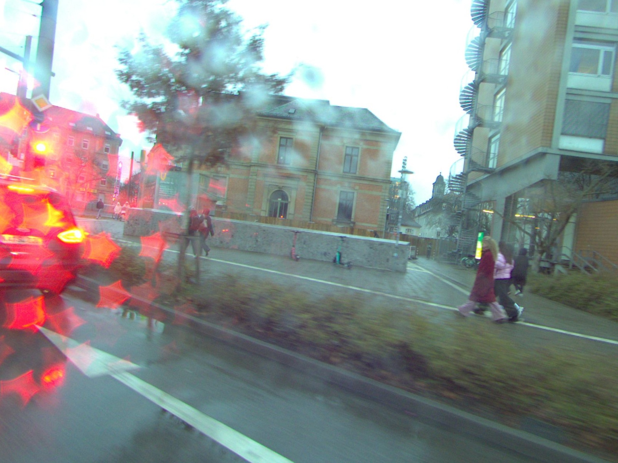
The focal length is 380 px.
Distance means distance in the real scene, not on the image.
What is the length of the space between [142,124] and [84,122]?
7677mm

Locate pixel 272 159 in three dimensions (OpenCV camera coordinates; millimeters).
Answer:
(-3271, -6329, 35486)

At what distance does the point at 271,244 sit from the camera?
18.1 meters

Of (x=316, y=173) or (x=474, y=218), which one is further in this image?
(x=316, y=173)

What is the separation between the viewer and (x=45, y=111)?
41.0 feet

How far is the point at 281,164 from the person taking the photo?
35.7 meters

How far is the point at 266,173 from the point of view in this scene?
35.8 meters

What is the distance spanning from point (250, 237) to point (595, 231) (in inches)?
799

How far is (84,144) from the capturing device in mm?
13098

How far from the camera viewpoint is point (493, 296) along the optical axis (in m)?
7.57

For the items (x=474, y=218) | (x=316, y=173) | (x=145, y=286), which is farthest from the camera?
(x=316, y=173)

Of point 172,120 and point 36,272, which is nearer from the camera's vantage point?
point 36,272

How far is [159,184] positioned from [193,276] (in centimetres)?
2206

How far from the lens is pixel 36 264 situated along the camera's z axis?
549 cm

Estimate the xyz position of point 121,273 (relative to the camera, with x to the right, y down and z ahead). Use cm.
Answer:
(-411, 90, 865)

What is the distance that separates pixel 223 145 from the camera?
7828 millimetres

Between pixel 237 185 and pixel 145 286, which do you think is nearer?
pixel 145 286

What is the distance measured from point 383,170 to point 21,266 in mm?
32174

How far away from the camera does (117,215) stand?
3708cm

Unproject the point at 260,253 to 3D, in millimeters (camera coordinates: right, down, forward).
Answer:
(-2259, 1005, 18178)

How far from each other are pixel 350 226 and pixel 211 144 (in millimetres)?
29057

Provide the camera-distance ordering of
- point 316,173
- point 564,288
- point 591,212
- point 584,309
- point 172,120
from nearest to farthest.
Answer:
point 172,120 < point 584,309 < point 564,288 < point 591,212 < point 316,173

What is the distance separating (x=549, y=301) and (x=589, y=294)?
1.43m
